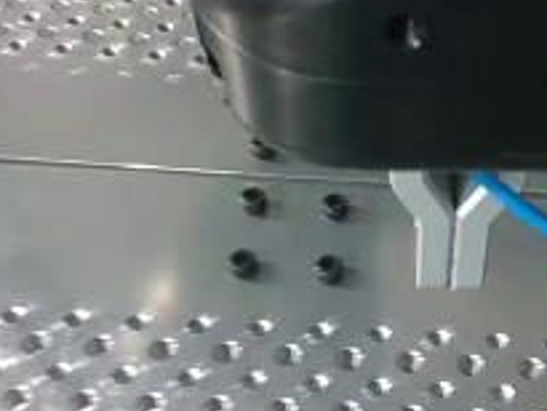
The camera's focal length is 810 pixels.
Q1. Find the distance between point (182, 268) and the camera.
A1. 29.1 centimeters

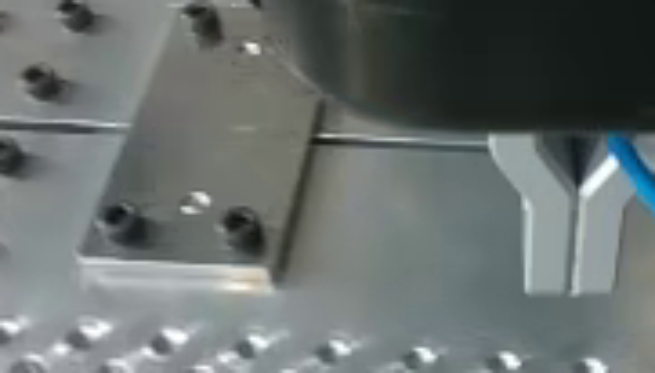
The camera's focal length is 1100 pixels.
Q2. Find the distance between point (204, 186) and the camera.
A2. 29.5 centimeters

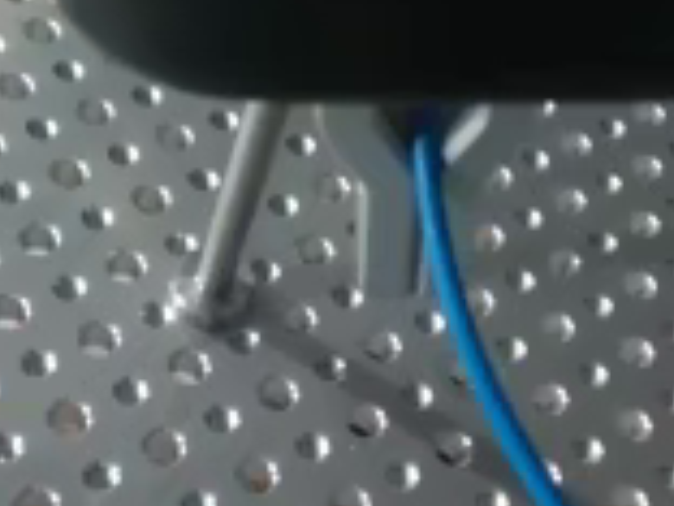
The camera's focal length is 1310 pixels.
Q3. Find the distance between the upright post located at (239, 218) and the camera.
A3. 26.7 centimeters

